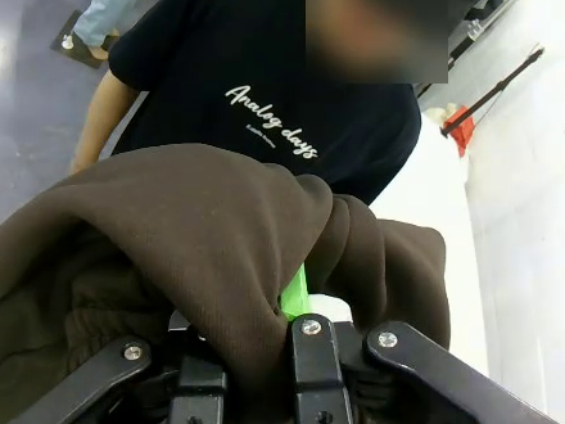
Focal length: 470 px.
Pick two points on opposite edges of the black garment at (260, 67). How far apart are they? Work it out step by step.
Real size ≈ 45.6 cm
Edge pixels: (121, 39), (414, 98)
Size in the image = √((414 - 121)² + (98 - 39)²) = 299 px
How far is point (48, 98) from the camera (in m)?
1.960
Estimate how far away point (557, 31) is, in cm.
220.3
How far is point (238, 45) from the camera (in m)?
0.609
